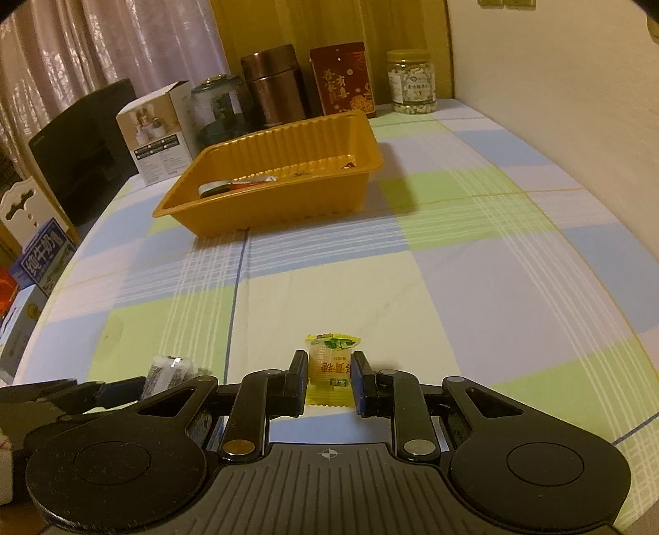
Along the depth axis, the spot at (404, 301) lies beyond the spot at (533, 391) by 7.8cm.
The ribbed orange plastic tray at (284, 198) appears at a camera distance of 31.7cm.
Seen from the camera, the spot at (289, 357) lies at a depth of 23.0cm.
